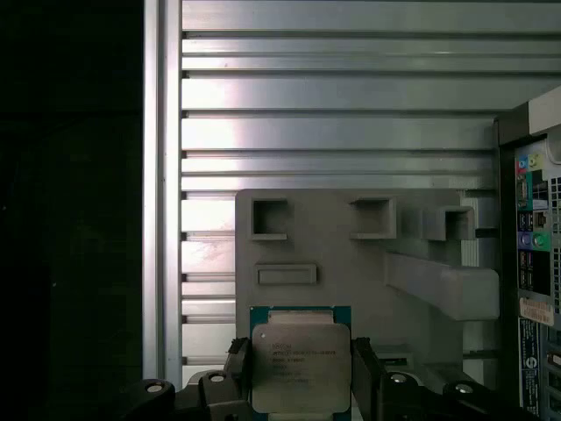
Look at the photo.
Estimate depth: the spot at pixel <548, 43>. [metres] Tell me briefly.

It's about 0.262m away.

how far away is the spot at pixel <95, 331> from the camera in this shot
[metres] Tell me briefly.

1.066m.

Is it the case that the spot at pixel <269, 52> lies farther from the camera than the spot at pixel <90, 115>? Yes or no?

no

